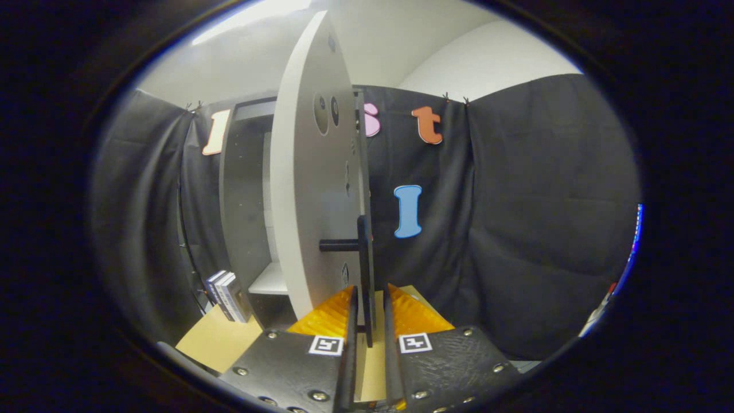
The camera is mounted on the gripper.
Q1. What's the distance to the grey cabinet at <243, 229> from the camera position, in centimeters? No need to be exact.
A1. Roughly 45cm

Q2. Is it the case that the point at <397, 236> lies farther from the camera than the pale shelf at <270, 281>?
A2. Yes

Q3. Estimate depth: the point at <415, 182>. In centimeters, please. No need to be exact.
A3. Roughly 84cm

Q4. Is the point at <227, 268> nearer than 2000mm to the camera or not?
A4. Yes

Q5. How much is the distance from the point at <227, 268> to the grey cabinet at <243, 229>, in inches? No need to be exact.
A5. Roughly 20in

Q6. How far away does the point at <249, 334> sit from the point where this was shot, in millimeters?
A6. Roughly 470mm

